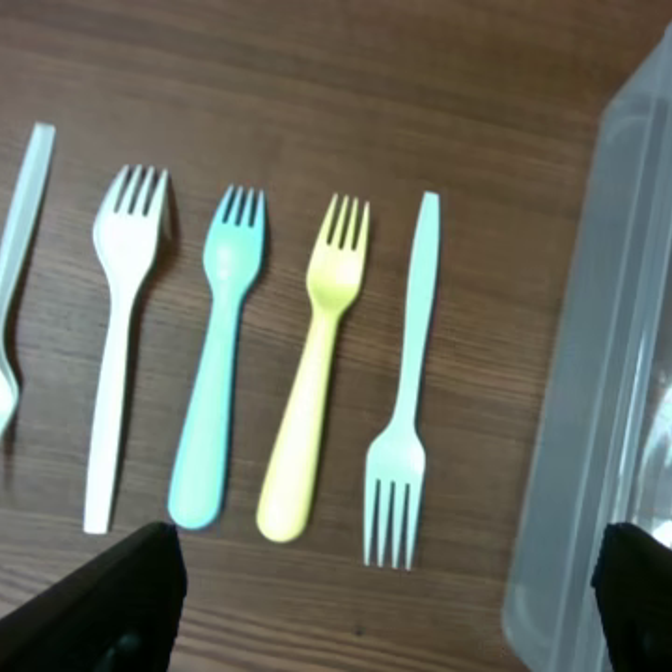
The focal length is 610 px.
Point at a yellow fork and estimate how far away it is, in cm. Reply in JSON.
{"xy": [340, 251], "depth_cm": 29.2}
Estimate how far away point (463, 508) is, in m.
0.285
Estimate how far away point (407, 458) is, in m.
0.281
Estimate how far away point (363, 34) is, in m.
0.317
